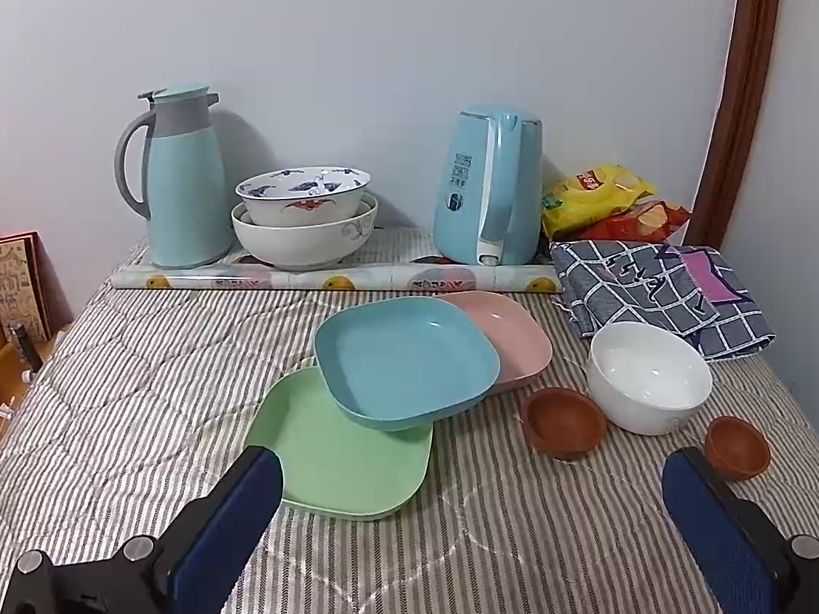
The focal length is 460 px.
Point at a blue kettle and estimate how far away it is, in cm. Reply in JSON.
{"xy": [490, 188], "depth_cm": 48.5}
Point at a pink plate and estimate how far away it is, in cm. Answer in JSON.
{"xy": [524, 348], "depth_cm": 46.4}
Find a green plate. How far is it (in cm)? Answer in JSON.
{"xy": [342, 469], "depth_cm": 33.0}
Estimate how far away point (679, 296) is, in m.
0.536
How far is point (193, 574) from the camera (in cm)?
6.1
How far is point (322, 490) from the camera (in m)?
0.311
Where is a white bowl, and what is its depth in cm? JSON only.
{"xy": [647, 379], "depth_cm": 42.8}
